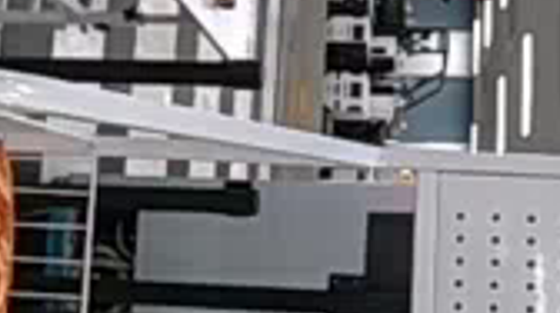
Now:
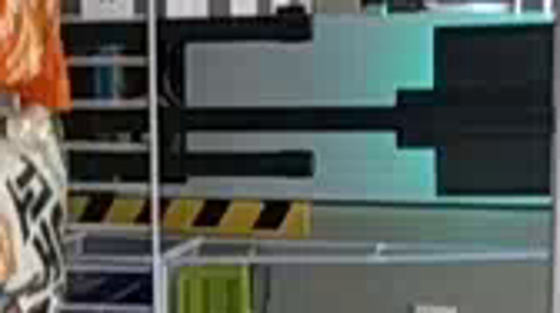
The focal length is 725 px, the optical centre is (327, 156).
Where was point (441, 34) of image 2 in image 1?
[374, 221]
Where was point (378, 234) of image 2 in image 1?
out of view
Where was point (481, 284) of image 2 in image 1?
out of view
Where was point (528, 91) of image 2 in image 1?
hidden
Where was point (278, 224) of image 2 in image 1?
out of view
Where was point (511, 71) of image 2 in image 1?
hidden
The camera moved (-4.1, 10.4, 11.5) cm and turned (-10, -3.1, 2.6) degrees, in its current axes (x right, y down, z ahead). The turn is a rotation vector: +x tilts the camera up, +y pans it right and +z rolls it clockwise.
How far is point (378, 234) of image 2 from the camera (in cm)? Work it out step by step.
In image 1: out of view, so can't triangulate
Estimated depth ≈ 212.7 cm
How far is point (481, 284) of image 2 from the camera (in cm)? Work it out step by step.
In image 1: out of view, so can't triangulate
Estimated depth ≈ 209.8 cm
